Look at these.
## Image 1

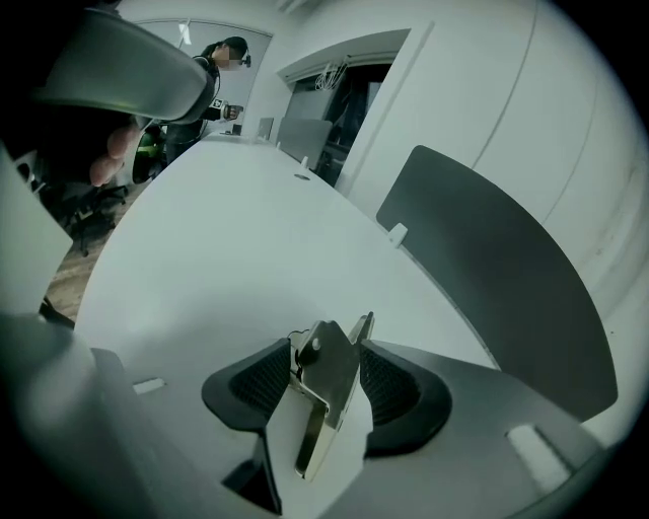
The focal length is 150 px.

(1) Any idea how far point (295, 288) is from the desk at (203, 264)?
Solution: ~12.3 cm
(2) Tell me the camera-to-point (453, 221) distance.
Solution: ~25.8 cm
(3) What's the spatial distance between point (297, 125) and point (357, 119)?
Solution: ~64.6 cm
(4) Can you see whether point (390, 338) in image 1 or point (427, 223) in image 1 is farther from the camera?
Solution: point (427, 223) in image 1
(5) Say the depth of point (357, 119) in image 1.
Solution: ~103.5 cm
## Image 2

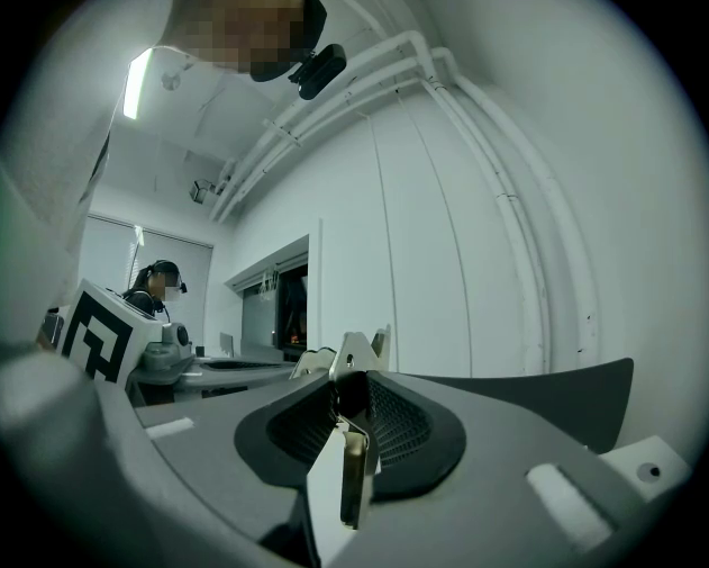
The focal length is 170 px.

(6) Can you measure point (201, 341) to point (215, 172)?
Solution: ~294.1 cm
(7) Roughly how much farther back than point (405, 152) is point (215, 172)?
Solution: ~134.7 cm
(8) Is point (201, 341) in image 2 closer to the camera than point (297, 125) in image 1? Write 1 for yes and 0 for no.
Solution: 0
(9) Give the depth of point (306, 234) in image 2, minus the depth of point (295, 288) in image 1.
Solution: 103.8 cm
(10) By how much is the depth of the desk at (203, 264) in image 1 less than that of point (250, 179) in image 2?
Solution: 166.0 cm
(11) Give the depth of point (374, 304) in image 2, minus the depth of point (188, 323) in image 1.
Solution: 68.7 cm
